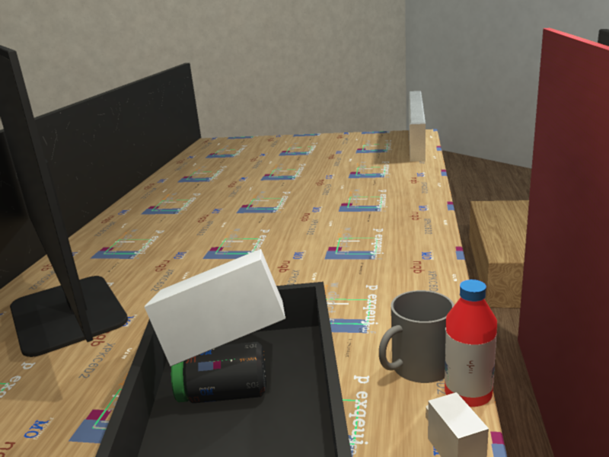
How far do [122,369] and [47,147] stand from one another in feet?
2.148

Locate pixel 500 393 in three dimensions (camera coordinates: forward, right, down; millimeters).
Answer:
(2040, 713, 600)

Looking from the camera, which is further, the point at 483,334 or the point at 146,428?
the point at 146,428

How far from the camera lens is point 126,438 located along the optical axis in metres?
0.634

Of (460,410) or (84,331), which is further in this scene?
(84,331)

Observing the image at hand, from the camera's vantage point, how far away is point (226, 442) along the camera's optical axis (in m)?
0.677

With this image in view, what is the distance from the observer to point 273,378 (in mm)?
782

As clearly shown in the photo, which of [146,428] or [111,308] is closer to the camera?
[146,428]

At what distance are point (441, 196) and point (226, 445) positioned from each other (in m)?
0.912

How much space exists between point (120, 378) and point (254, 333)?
0.208 m

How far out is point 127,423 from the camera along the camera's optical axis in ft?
2.103

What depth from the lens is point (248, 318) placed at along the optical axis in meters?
0.692

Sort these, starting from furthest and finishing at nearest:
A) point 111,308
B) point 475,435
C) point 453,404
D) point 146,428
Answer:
point 111,308
point 146,428
point 453,404
point 475,435

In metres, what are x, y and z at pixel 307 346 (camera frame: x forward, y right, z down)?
(0.844, 0.005, 0.178)

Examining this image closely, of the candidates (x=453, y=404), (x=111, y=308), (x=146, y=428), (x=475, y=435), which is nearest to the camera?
(x=475, y=435)

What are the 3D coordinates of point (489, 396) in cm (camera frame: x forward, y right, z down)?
(70.7, 23.4, 21.2)

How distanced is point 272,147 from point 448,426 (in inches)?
58.48

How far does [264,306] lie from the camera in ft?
2.270

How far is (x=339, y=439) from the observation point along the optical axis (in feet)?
1.864

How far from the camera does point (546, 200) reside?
1.830 metres

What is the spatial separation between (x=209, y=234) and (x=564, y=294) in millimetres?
1044

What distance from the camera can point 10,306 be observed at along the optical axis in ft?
3.360

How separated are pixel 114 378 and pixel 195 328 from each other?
21.4 cm
